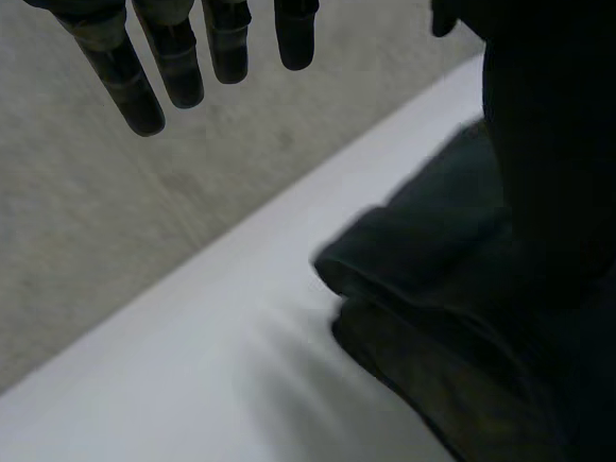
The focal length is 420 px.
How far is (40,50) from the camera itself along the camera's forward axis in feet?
1.724

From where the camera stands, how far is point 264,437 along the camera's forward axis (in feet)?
0.894

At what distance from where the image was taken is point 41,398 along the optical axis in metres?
0.478

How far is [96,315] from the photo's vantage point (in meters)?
0.589

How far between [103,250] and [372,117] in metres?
0.497

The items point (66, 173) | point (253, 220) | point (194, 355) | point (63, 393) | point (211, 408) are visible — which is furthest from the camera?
point (253, 220)

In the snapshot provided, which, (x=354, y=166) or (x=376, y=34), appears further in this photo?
(x=376, y=34)

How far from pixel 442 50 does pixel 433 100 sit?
7.21 inches

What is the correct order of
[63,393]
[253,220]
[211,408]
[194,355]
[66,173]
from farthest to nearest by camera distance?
1. [253,220]
2. [66,173]
3. [63,393]
4. [194,355]
5. [211,408]

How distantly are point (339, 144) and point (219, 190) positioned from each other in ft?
0.746

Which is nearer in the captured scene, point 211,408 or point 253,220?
point 211,408

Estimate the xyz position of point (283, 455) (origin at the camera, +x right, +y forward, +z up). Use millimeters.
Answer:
(-15, 253, -136)

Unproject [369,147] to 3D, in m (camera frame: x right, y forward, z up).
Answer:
(0.097, 0.659, 0.133)

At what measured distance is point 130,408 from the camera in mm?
376

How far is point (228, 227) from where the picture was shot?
660mm

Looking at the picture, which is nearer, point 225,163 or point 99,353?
point 99,353

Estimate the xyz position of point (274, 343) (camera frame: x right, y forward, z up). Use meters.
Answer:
(-0.028, 0.349, -0.094)

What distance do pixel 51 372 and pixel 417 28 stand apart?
2.675ft

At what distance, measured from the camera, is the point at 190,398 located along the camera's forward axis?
1.129 feet

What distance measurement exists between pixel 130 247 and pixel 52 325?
144mm

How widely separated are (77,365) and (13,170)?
0.855ft

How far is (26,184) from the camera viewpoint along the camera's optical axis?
53.5cm

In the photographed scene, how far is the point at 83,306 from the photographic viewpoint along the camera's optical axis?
22.87 inches
